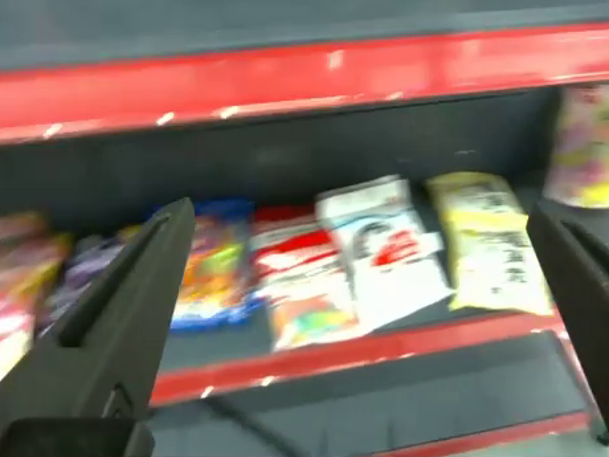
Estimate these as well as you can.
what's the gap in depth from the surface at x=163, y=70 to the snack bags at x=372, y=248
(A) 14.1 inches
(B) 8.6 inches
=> (A) 14.1 inches
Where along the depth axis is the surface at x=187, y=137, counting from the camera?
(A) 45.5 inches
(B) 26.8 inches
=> (B) 26.8 inches
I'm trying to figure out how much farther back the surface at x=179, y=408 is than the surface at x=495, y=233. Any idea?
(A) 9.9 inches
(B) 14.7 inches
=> (A) 9.9 inches
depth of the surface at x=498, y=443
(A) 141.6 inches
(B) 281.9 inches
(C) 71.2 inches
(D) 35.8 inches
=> (D) 35.8 inches
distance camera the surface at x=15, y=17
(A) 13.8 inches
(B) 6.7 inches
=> (A) 13.8 inches
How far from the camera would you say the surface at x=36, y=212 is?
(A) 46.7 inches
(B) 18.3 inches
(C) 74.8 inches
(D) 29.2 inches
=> (D) 29.2 inches
